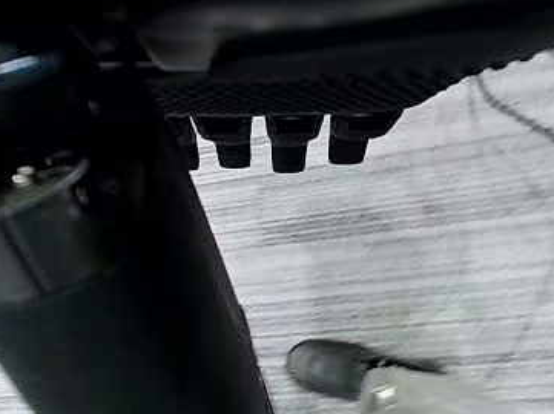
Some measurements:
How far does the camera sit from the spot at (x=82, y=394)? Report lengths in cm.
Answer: roughly 6.0 centimeters
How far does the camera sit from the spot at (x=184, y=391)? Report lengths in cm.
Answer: roughly 6.6 centimeters
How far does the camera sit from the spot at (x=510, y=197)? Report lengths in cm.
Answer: roughly 59.1 centimeters
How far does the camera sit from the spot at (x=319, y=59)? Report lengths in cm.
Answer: roughly 6.6 centimeters
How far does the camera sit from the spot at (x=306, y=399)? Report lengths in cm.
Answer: roughly 57.6 centimeters
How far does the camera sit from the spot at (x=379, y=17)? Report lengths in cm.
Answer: roughly 6.0 centimeters
